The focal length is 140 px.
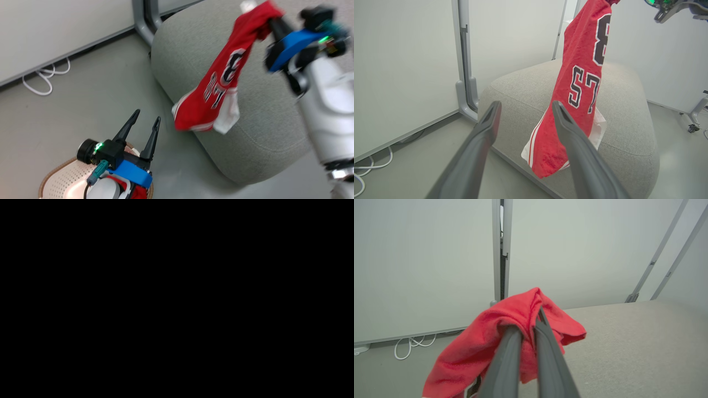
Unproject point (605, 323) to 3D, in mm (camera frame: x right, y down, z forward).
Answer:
(275, 90, 484)

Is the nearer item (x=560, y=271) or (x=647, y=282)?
(x=560, y=271)

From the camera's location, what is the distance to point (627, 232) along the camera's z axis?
28.94 inches

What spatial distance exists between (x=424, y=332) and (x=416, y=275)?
1.078 ft

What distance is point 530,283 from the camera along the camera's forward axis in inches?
29.33

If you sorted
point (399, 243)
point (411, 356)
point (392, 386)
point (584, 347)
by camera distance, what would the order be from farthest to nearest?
1. point (411, 356)
2. point (392, 386)
3. point (399, 243)
4. point (584, 347)

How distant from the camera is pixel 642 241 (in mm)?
807

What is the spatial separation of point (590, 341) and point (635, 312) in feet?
1.114

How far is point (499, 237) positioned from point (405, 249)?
1.151ft

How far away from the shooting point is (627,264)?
88.6cm

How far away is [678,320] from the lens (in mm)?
562

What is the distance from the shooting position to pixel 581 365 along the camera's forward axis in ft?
1.077

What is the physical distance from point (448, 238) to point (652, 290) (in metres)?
1.313

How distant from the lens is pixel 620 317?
0.524m

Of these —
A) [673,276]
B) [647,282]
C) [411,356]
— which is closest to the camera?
[411,356]

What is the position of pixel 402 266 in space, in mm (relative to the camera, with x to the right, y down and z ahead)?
(-494, -126, 504)

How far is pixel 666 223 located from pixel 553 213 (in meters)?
0.778

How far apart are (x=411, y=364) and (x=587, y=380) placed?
2.582 feet

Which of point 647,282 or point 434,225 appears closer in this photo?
point 434,225

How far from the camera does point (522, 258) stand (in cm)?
64.9

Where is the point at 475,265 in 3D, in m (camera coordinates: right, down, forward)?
(-0.242, -0.147, 0.596)

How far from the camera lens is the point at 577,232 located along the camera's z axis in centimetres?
65.3

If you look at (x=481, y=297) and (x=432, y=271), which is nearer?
(x=432, y=271)
